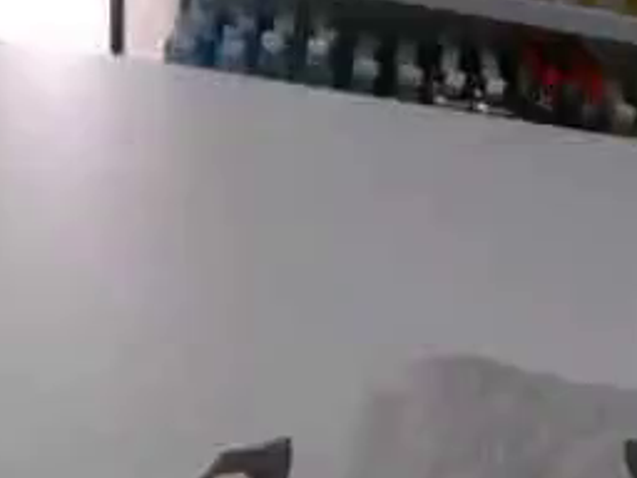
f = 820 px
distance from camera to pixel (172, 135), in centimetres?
47.1 cm
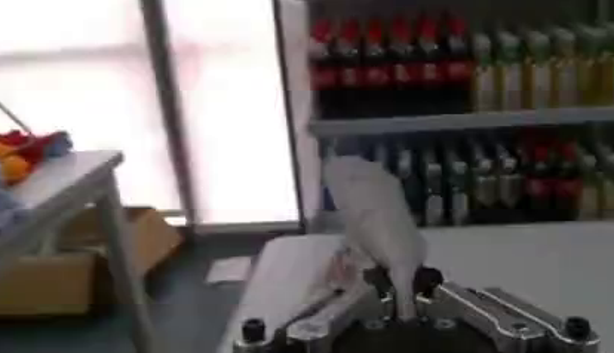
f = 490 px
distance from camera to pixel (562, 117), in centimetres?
120.6 cm
